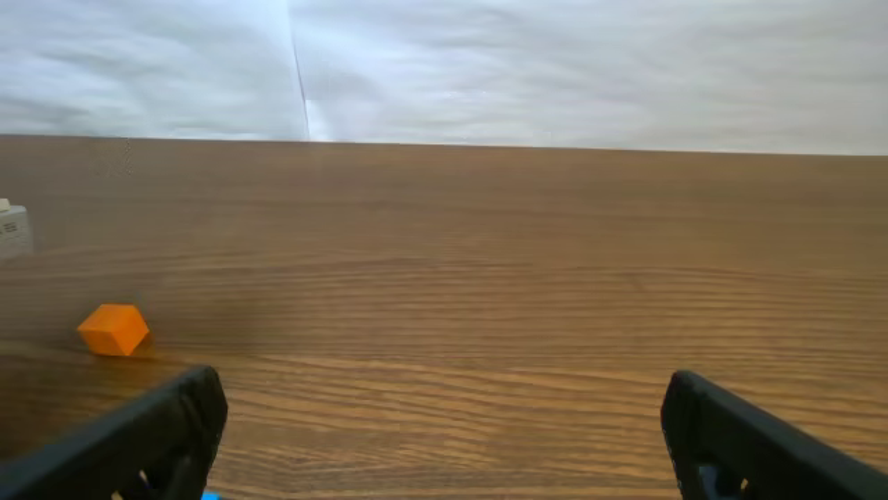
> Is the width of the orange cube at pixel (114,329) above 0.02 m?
yes
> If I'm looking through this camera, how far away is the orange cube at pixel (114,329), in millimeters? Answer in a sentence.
The camera sees the orange cube at pixel (114,329) at a depth of 316 mm.
